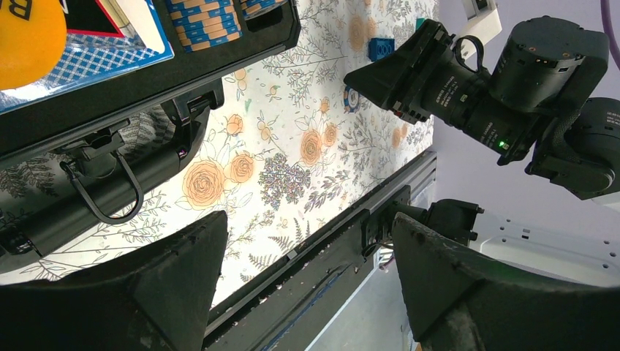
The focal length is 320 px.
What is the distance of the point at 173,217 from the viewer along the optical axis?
9.33 inches

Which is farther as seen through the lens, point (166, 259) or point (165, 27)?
point (165, 27)

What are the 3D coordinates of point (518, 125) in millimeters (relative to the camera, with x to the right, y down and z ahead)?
(190, -49, 286)

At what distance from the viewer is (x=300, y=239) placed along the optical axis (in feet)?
1.235

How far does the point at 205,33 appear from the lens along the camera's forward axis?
0.539ft

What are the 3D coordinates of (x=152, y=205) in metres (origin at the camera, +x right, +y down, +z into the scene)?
(-0.113, 0.019, 0.222)

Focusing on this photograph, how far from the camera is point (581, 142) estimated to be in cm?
26.6

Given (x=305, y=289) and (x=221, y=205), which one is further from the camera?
(x=305, y=289)

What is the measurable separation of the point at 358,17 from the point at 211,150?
28.3cm

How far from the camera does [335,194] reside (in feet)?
1.404

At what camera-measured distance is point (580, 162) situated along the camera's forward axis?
0.263 metres

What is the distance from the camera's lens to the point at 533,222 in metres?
0.734

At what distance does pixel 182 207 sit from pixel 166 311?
167mm

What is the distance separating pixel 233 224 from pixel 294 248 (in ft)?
0.343

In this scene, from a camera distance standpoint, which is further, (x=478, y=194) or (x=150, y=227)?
(x=478, y=194)

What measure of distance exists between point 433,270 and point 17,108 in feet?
0.508

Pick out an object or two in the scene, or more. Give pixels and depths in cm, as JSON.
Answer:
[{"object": "orange disc", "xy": [25, 36], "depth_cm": 10.2}]

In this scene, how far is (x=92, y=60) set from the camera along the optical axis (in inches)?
5.00
